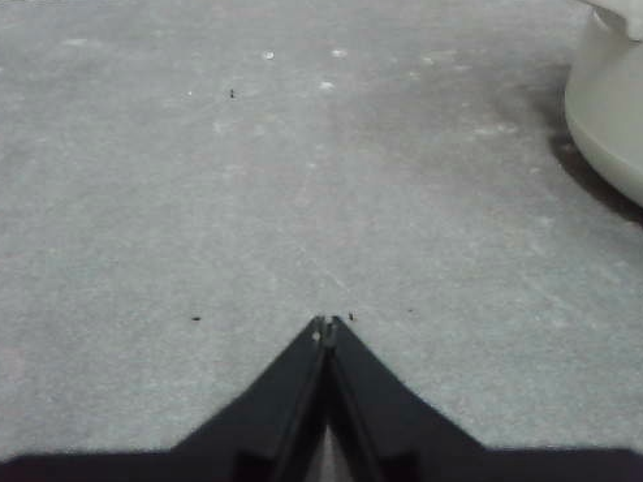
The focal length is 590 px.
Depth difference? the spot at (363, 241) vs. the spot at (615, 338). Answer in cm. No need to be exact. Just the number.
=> 5
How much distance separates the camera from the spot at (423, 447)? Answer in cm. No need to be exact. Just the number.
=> 8
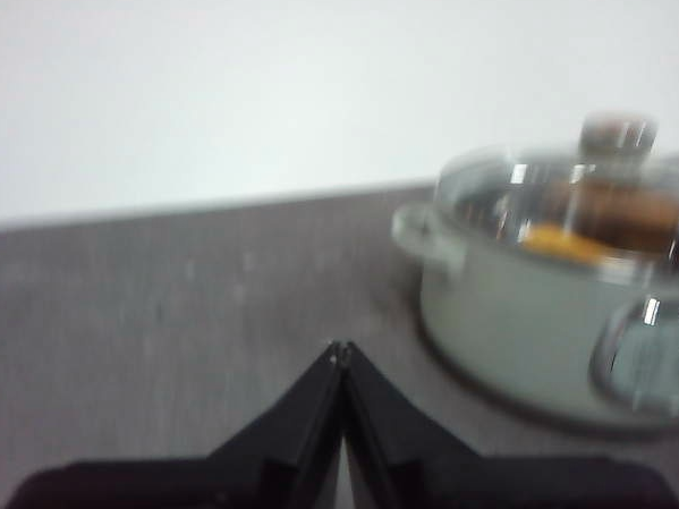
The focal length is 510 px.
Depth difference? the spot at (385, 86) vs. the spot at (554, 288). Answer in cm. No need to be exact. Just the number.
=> 45
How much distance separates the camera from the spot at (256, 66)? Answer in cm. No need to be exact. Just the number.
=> 69
